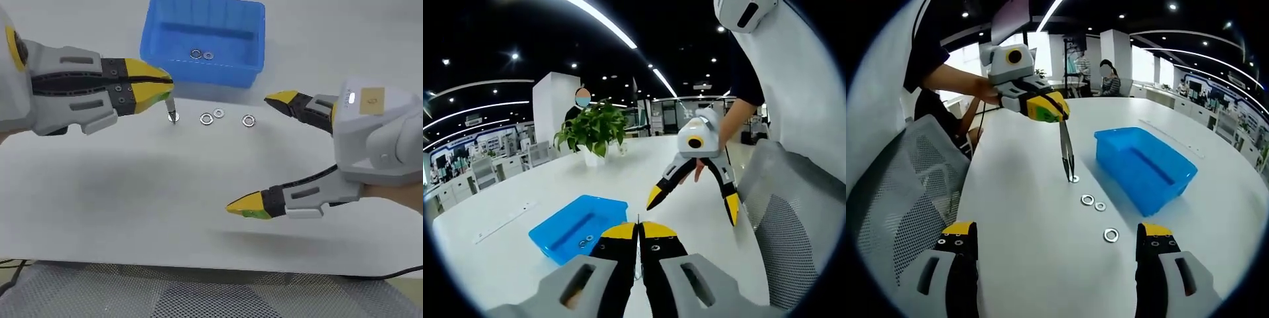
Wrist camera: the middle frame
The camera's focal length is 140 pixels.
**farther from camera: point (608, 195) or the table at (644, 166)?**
table at (644, 166)

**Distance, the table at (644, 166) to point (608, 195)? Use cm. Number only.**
27.3

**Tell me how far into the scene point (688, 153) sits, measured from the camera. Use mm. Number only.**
244

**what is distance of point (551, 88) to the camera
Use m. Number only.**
2.538

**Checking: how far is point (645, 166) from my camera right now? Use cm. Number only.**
64.0

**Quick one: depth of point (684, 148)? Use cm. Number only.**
23.7

